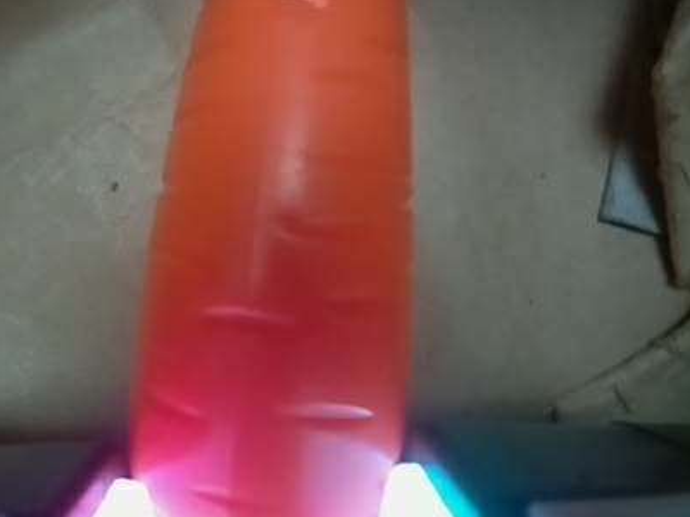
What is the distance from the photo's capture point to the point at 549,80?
0.087 m

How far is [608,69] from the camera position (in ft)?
0.291

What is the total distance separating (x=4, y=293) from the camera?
0.073 meters

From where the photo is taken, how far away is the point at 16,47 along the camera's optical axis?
72 millimetres

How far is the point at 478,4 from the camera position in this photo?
85mm

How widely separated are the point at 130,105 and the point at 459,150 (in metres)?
0.047

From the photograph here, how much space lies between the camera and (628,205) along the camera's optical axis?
0.296ft

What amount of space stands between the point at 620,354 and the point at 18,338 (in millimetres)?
89

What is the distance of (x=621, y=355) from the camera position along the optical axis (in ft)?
0.300

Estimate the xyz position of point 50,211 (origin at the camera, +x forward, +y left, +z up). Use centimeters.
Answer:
(7.4, 4.0, 0.7)

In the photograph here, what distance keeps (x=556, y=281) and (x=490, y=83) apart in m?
0.030

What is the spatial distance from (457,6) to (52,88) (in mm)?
58

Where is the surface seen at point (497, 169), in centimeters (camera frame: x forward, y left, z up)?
(8.6, -2.2, 1.3)

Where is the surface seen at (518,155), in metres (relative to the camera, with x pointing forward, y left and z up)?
(0.087, -0.025, 0.015)

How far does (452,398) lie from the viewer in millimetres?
87

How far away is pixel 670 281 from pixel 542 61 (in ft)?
0.126

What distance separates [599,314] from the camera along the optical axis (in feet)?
0.296

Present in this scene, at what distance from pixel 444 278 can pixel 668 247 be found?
35 millimetres
